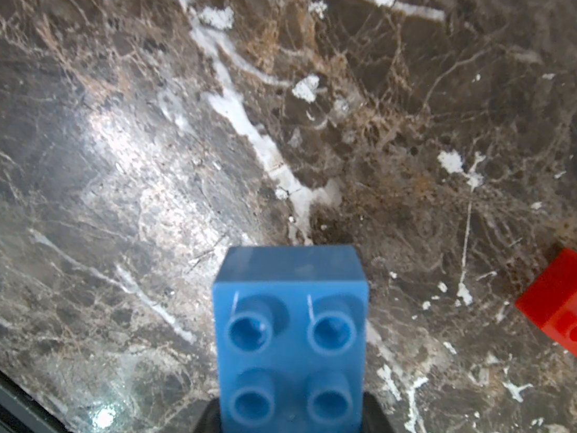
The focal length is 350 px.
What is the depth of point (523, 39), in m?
0.13
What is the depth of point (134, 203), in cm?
14.6
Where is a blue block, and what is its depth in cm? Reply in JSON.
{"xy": [289, 292], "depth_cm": 7.1}
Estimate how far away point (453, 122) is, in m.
0.14
